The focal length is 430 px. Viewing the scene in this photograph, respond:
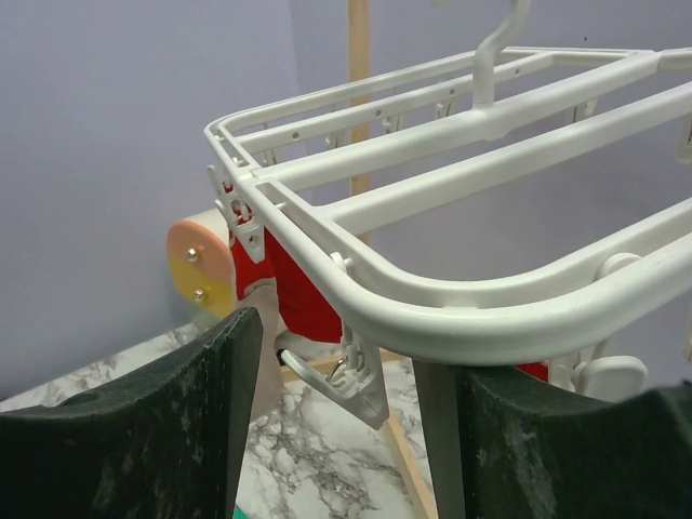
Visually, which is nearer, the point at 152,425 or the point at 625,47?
the point at 152,425

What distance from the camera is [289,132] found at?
0.307 metres

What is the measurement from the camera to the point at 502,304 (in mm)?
105

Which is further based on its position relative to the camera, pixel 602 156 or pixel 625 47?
pixel 602 156

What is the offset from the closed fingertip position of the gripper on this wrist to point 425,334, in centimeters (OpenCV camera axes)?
(2.4, -0.2, -4.9)

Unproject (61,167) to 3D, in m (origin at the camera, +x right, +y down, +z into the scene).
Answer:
(-0.448, -0.149, 0.651)

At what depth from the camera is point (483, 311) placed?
9.9cm

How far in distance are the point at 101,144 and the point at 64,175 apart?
0.074m

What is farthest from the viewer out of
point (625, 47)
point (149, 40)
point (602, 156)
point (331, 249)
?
point (149, 40)

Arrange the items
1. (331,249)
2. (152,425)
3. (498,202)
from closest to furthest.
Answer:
1. (152,425)
2. (331,249)
3. (498,202)

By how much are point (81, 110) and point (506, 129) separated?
64.8 centimetres

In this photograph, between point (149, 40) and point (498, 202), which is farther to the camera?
point (149, 40)

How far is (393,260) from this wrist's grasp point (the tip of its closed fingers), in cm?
67.4

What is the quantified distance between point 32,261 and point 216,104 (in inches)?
15.82

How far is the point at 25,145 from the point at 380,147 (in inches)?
24.66

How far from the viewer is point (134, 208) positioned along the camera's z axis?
0.741 m

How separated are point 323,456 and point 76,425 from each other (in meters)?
0.576

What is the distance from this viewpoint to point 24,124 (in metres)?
0.606

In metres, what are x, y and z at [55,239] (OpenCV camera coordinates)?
(-0.478, -0.038, 0.682)

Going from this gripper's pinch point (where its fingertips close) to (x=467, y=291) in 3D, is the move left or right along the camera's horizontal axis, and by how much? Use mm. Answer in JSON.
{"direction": "right", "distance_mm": 35}

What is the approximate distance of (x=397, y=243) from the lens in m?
0.793

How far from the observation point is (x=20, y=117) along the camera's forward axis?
1.966 feet

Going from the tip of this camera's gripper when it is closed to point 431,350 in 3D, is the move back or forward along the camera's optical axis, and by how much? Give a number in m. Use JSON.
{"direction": "back", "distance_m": 0.048}

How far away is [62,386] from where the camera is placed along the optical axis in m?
0.698

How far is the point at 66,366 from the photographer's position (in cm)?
76.2

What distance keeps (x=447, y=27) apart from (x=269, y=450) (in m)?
0.618

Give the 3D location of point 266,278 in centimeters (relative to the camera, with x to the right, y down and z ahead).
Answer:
(-7.7, 1.5, 39.3)
